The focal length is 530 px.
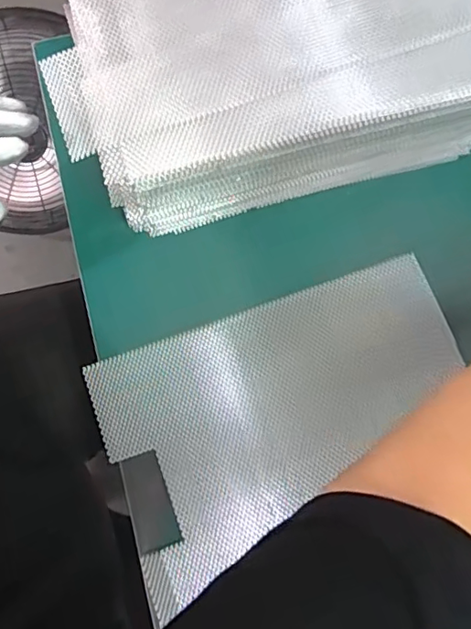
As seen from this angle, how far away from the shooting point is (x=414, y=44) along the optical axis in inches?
15.82

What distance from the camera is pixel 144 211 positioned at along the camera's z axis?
1.496ft

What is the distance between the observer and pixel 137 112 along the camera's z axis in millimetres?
361

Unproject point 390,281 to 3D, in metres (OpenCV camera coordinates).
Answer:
(0.138, -0.041, 0.538)

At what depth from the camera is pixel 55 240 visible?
3.880 ft

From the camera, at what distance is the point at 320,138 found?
39.1cm

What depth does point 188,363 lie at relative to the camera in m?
0.507

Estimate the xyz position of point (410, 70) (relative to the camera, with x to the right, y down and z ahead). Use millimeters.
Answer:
(127, -187, 399)

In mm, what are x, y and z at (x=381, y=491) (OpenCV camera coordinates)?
(72, 88, 332)

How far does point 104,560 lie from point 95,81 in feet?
1.016

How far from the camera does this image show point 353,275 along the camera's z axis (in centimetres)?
53.7

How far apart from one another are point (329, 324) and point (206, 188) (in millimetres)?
181

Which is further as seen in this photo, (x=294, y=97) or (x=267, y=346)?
(x=267, y=346)

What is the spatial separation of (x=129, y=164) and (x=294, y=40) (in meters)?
0.163

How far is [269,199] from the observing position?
1.681 ft

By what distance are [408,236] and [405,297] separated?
58mm

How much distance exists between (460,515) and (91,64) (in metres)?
0.355

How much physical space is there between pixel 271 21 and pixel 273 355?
293 mm

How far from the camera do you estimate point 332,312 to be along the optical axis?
531 mm
